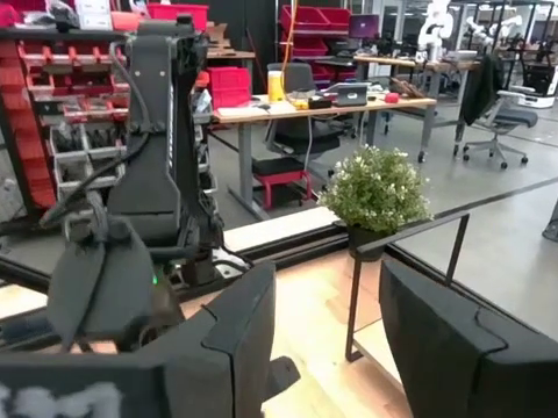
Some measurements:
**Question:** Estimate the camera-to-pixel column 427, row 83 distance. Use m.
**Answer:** Roughly 3.87 m

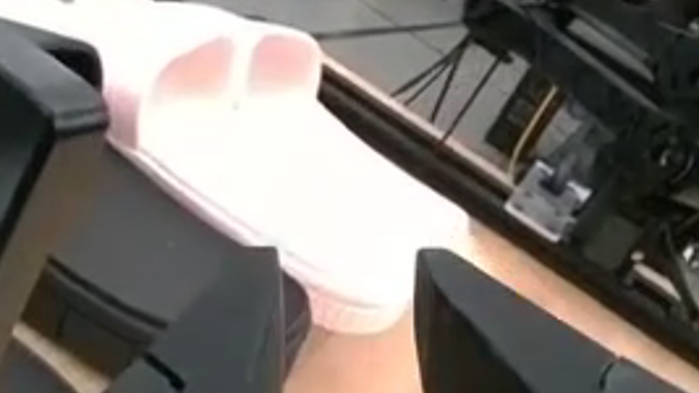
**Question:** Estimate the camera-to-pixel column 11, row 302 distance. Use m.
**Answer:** Roughly 0.10 m

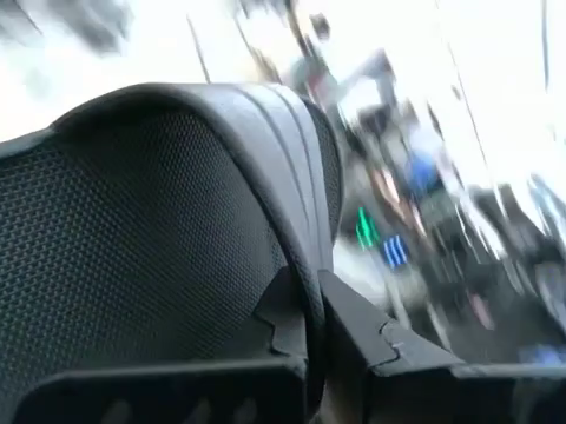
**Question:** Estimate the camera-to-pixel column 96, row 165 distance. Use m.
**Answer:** Roughly 0.11 m

